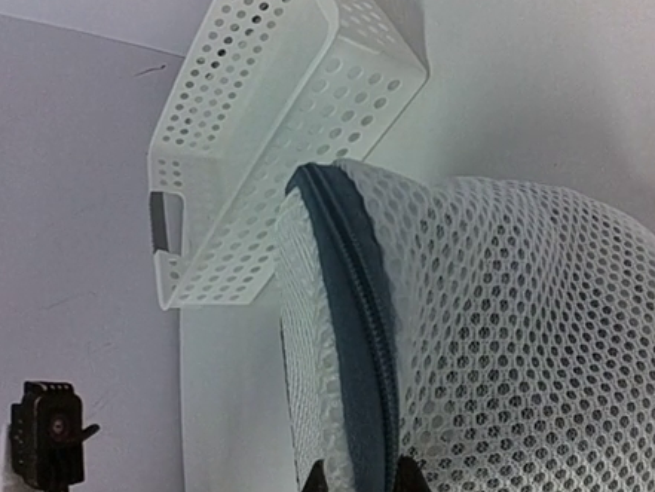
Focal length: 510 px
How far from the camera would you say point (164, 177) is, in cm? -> ~51.4 centimetres
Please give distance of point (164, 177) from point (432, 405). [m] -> ~0.461 metres
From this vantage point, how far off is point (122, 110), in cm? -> ~64.5 centimetres
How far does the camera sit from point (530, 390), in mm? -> ~115 millimetres
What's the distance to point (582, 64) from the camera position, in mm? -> ~215 millimetres
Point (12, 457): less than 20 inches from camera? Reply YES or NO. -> YES
